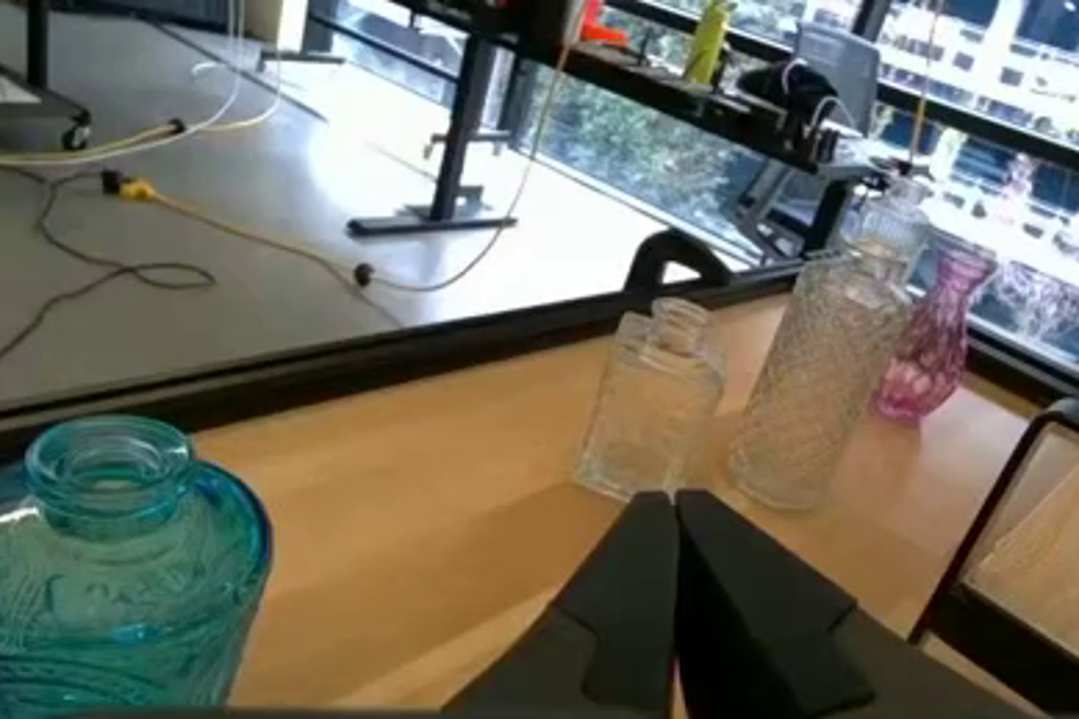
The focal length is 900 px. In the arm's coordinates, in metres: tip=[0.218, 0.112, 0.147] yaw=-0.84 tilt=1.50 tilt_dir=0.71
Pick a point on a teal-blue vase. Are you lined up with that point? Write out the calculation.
Teal-blue vase: pixel (95, 553)
Going straight down, the gripper lands: below the picture
Gap right in the picture: about -0.095 m
Gap up in the picture: about 0.064 m
Picture right, in the arm's axes = (cos(yaw), sin(yaw)) = (cos(-0.84), sin(-0.84)) = (0.667, -0.745)
Picture up, in the arm's axes = (-sin(yaw), cos(yaw)) = (0.745, 0.667)
Move = gap right * picture right + gap up * picture up = -0.095 * (0.667, -0.745) + 0.064 * (0.745, 0.667) = (-0.016, 0.113) m
New position = tip + move = (0.218, 0.112) + (-0.016, 0.113) = (0.202, 0.225) m
Distance to move = sqrt((-0.016)^2 + 0.113^2) = 0.114 m
Lined up (within 0.02 m)? 0.114 >= 0.02, so no
